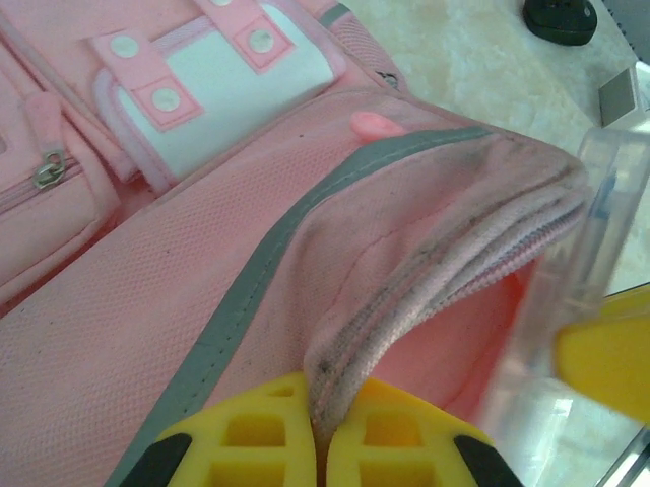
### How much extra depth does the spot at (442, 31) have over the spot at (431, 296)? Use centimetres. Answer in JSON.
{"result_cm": 32.7}

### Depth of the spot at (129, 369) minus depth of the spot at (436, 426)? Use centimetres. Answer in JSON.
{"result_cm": 7.5}

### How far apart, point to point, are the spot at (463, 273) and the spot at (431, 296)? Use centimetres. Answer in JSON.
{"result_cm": 0.9}

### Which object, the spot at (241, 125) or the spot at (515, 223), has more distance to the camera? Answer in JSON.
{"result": "spot at (241, 125)"}

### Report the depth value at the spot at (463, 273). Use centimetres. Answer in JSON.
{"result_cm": 7.7}

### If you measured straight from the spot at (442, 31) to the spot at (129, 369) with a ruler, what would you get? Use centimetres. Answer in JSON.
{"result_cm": 41.3}

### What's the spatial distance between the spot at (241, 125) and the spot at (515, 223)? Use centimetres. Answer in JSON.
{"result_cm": 16.0}

